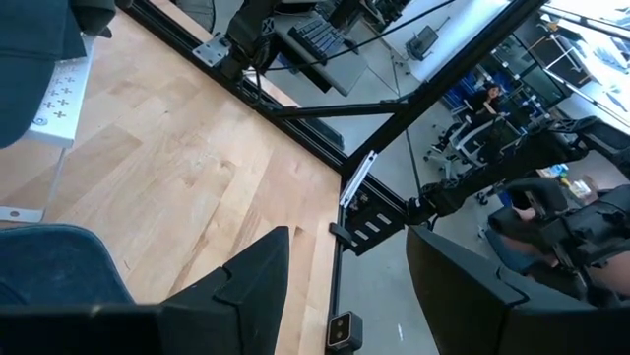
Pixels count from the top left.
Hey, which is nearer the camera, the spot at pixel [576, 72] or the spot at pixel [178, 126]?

the spot at pixel [178, 126]

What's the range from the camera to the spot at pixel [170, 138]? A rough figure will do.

21 in

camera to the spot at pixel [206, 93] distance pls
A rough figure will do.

26 in

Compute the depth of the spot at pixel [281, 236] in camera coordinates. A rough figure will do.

4 in

